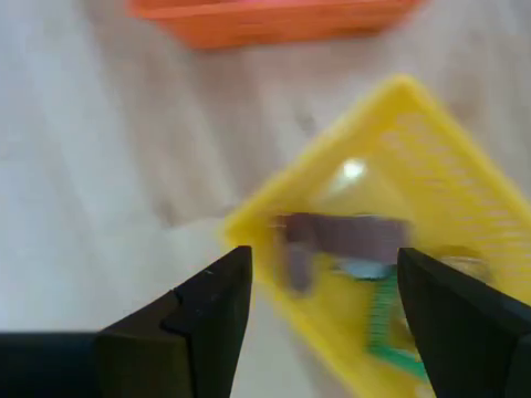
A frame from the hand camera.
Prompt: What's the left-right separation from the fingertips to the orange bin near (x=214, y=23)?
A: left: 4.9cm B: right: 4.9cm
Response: A

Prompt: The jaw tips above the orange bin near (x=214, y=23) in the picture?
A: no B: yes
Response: A

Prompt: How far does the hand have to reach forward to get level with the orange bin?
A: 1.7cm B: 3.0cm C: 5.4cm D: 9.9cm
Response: D

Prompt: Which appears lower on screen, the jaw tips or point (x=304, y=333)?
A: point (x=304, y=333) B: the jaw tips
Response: A

